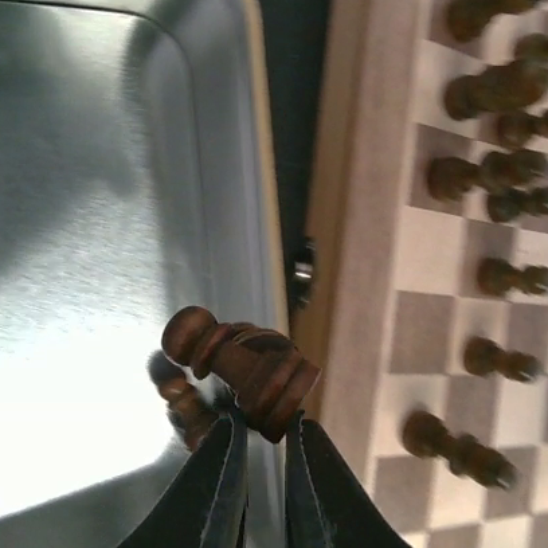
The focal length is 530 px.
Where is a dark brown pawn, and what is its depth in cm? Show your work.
Position in the image: (427, 438)
Opposite edges: (404, 425), (516, 481)
Apparent span = √((516 − 404)² + (481 − 425)²) = 125 px
True span ≈ 4.1 cm
Depth = focal length × true span ÷ apparent span = 530 × 4.1 ÷ 125 = 17.4 cm
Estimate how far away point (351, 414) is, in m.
0.18
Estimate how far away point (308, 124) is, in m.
0.20
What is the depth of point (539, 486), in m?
0.23
